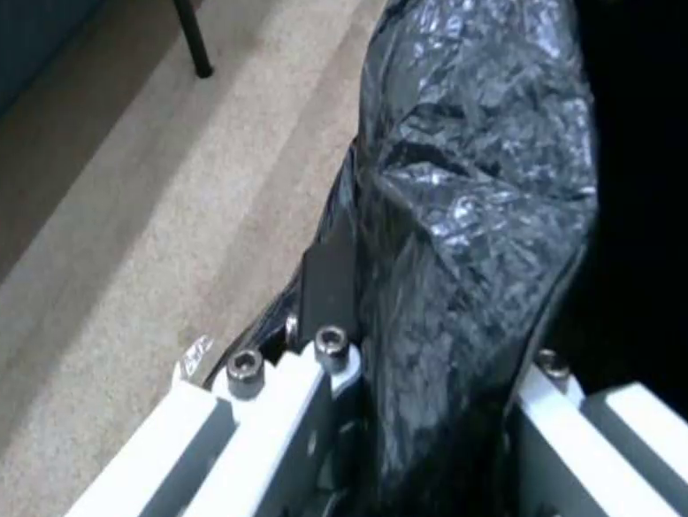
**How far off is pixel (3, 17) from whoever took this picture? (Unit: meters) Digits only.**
0.372

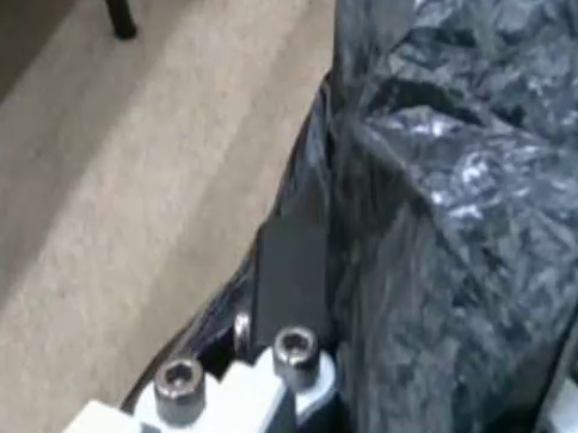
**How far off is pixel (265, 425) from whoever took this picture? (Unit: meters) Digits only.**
0.085

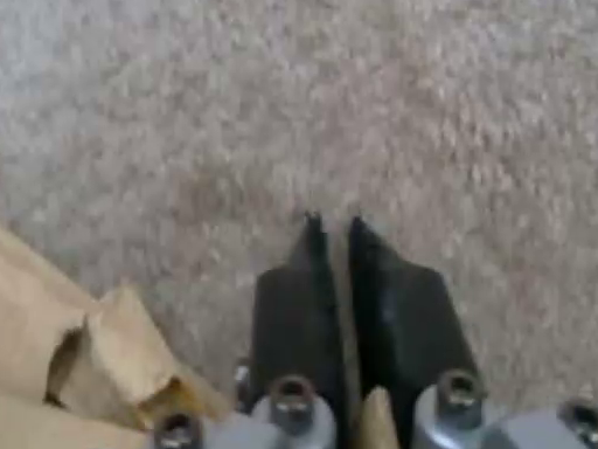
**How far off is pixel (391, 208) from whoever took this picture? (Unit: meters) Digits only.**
0.142

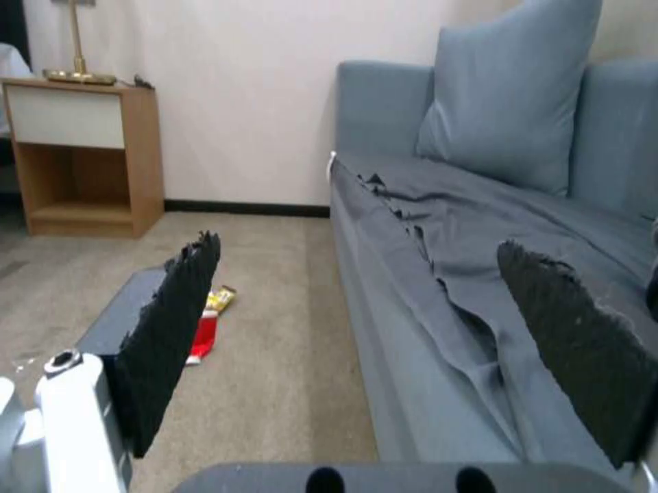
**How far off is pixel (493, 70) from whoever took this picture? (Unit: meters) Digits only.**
1.103

